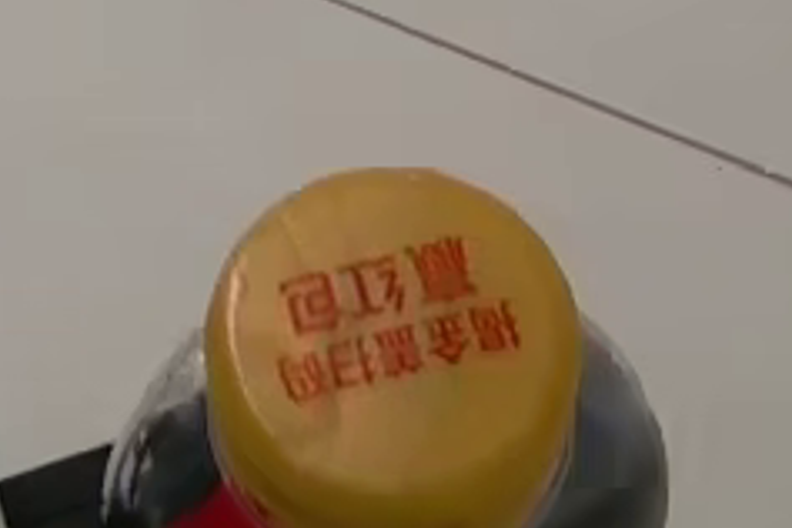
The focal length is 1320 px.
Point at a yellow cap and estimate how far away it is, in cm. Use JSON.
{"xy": [396, 332], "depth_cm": 12.3}
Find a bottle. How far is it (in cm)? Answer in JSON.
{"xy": [385, 489], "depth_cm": 11.6}
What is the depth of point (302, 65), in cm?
39.7
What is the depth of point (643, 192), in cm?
32.0
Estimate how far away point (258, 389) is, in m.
0.121
